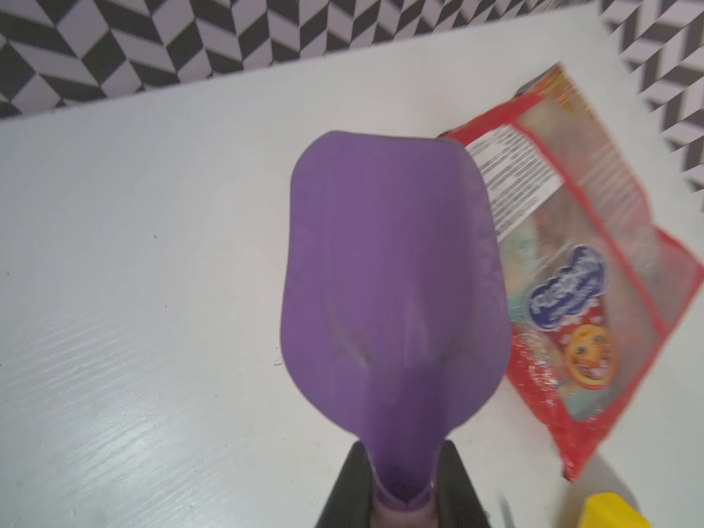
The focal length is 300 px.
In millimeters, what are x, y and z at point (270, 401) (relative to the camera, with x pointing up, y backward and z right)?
(-81, -185, -49)

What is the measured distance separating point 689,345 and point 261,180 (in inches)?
16.83

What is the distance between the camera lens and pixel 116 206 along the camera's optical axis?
0.664ft

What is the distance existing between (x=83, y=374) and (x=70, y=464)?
42 mm

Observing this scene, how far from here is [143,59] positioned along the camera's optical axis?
0.683ft

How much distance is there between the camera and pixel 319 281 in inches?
4.24

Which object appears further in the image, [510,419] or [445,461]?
[510,419]

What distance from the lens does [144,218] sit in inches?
7.99

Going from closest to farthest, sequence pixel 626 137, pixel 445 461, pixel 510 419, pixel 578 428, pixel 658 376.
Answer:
1. pixel 445 461
2. pixel 578 428
3. pixel 510 419
4. pixel 658 376
5. pixel 626 137

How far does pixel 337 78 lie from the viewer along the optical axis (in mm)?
262

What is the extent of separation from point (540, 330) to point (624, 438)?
0.492 feet

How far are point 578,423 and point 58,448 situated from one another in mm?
298

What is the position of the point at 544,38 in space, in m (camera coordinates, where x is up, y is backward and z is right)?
(0.240, -0.328, 0.220)

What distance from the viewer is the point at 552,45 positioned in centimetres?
32.9

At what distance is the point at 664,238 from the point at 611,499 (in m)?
0.214

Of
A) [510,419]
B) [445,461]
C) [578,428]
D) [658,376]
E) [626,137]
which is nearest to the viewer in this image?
[445,461]

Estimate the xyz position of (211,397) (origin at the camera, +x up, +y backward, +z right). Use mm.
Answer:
(-75, -180, -82)

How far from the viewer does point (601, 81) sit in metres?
0.334

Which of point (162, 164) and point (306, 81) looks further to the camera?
point (306, 81)

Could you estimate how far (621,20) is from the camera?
31.5 centimetres

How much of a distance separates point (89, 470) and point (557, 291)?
0.946 feet

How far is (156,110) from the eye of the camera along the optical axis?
22.4cm

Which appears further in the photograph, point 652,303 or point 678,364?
point 678,364
